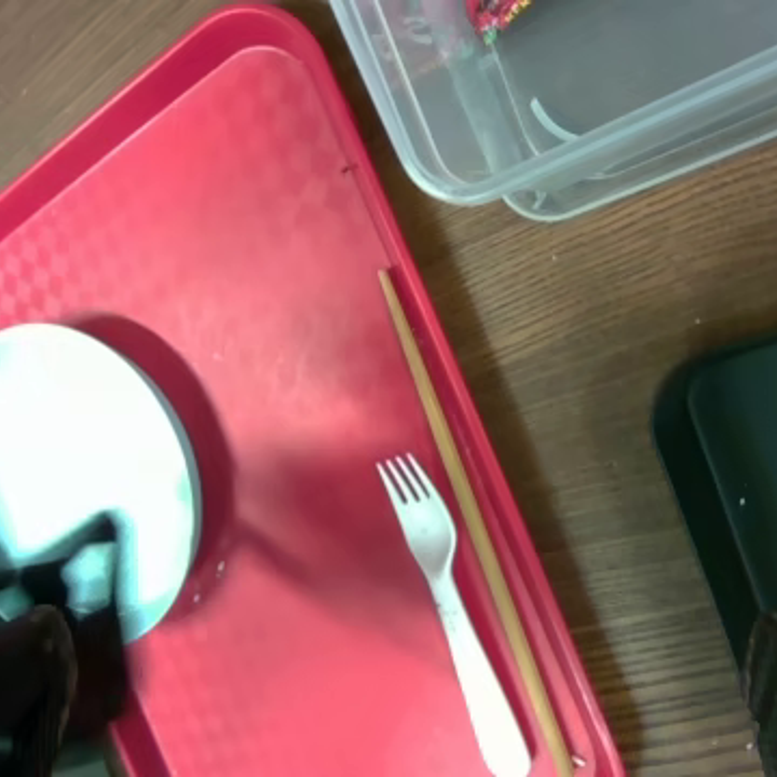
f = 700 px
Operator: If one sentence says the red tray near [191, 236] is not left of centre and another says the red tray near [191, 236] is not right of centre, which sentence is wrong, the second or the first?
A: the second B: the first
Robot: B
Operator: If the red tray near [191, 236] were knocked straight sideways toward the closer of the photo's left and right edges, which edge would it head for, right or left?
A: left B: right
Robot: A
